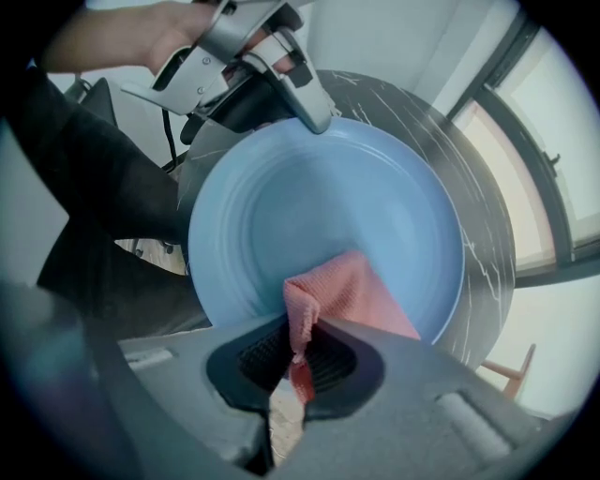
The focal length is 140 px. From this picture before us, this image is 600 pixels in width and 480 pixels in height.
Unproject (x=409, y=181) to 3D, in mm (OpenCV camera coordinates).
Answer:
(122, -66, 130)

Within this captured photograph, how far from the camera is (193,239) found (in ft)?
0.337

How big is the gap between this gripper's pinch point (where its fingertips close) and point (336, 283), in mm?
40

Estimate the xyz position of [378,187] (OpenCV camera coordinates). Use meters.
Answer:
(0.082, -0.057, 0.135)

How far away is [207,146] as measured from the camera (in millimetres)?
155

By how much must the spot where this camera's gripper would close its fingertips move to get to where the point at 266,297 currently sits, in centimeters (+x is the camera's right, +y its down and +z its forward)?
(-2.2, -0.4, 0.7)

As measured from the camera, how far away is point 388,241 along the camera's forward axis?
0.417 ft

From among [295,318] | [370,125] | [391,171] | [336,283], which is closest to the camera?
[295,318]

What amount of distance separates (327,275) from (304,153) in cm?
12.3

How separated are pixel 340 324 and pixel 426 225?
0.139m

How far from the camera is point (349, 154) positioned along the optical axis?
13.7 cm

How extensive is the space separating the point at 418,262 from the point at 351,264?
7.8cm

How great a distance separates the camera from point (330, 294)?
0.110 m

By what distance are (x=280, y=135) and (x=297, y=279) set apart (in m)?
0.140

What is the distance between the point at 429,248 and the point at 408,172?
0.088 meters

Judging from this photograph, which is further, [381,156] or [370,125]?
[370,125]

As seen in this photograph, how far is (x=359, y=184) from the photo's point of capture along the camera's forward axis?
0.136 m

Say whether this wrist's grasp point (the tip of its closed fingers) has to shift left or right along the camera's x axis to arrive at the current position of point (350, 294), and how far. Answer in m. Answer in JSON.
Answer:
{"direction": "right", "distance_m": 0.048}

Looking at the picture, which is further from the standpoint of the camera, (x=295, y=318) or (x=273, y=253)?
(x=273, y=253)

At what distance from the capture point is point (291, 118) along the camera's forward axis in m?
0.121

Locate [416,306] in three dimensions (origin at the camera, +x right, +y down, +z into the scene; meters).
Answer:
(0.118, 0.067, 0.113)

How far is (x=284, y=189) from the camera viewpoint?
0.430ft

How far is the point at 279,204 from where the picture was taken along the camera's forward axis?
5.07 inches

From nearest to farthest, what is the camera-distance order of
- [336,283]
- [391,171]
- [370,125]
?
[336,283], [391,171], [370,125]

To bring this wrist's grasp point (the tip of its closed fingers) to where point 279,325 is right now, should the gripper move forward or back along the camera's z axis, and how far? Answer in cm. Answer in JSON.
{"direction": "back", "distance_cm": 2.5}

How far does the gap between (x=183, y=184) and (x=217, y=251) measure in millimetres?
114
